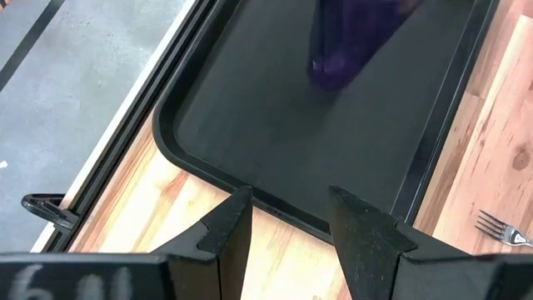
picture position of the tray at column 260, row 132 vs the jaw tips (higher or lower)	Higher
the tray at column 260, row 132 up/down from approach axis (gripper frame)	Down by 4.4 cm
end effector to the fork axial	18.0 cm
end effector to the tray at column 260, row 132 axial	25.9 cm
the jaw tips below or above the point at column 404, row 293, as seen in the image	Above
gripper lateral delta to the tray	Left by 2.2 cm
